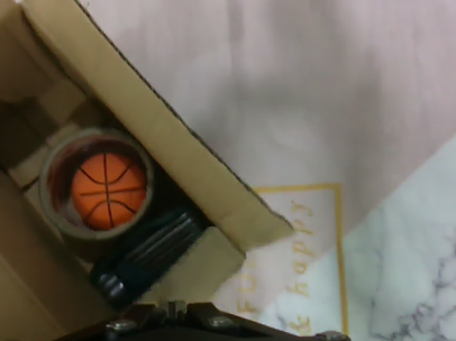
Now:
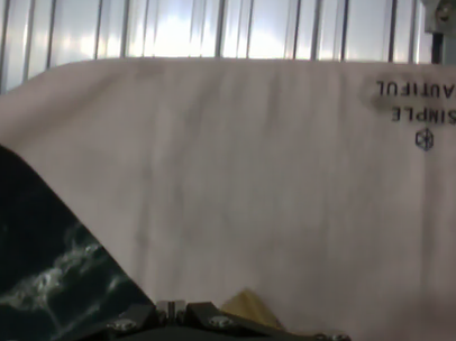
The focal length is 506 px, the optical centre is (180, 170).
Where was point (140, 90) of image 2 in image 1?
out of view
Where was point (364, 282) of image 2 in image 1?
[184, 71]
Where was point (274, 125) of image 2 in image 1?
out of view
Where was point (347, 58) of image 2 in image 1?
out of view
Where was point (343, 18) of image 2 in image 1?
out of view
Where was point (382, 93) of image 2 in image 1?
out of view
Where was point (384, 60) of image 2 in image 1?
out of view
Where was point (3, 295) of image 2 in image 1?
out of view
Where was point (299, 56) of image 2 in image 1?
out of view
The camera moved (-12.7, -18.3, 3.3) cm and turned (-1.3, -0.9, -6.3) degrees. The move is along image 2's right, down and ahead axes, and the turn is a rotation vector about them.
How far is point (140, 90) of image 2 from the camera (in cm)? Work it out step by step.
Match in image 1: out of view, so can't triangulate
Depth ~ 41.3 cm
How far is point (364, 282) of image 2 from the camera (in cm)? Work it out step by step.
Match in image 1: (184, 71)
Lens distortion: small
Without the rotation = (184, 71) rotated by (1.3, 0.9, 6.3) degrees = (204, 60)
Parallax in y = 60 - 282 = -222 px
Pixels from centre = 60 - 170 = -110 px
Depth = (focal length * move down - pixels from centre * move ahead) / parallax = (506 * (-18.3) - (-110) * 3.3) / (-222) = (-9259.8 - (-363)) / (-222) = -8896.8 / (-222) = 40.1 cm
